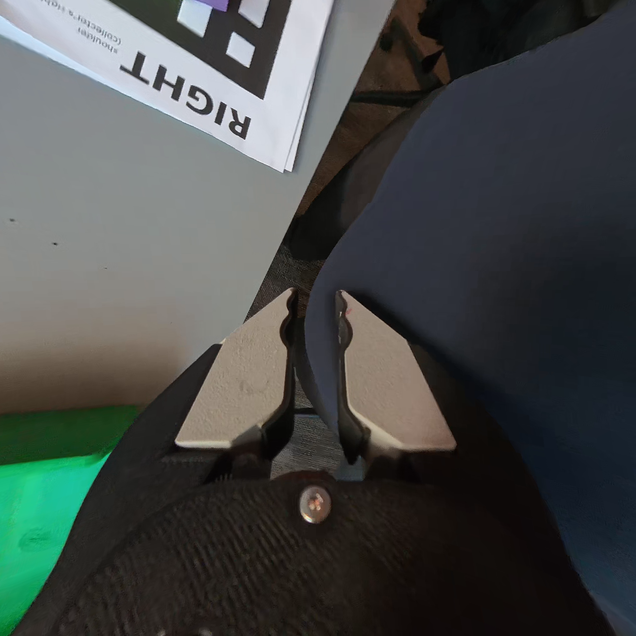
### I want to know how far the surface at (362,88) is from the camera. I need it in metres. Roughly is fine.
1.00

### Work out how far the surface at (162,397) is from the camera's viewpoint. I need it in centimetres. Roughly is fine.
8

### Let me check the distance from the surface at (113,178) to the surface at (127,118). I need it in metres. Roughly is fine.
0.05

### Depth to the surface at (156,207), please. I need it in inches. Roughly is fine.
8

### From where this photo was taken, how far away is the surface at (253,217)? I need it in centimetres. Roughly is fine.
24

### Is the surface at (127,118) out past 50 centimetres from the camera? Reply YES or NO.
NO

